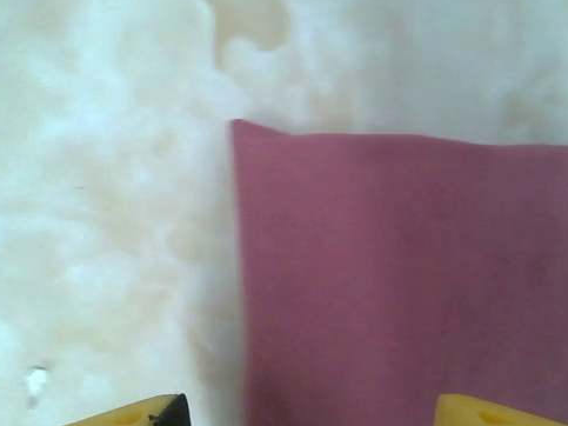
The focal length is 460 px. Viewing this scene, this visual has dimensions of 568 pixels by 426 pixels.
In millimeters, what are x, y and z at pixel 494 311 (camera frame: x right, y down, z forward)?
(76, 36, 162)

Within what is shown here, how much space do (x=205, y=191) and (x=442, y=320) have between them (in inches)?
3.60

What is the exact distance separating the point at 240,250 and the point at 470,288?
8.3 cm

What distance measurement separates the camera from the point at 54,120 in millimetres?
132

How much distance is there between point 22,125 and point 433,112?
0.129 m

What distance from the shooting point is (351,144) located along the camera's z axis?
15.3cm

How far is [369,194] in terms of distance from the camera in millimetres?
152

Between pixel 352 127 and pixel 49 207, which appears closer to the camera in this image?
pixel 49 207

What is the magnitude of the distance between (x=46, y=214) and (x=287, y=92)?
0.080 meters

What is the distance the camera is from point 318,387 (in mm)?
146

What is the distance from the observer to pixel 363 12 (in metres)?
0.157

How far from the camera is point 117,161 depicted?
136mm

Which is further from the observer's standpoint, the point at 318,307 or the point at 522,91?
the point at 522,91

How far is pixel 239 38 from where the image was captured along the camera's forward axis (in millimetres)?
146

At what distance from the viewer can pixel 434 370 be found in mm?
154

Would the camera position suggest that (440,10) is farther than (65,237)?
Yes

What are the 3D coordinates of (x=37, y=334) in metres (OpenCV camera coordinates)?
(-0.069, 0.034, 0.130)

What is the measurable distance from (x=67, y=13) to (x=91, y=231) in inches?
2.36

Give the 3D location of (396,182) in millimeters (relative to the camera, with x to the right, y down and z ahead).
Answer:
(38, -10, 155)

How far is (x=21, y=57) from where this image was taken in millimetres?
130

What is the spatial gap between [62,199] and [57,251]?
15mm
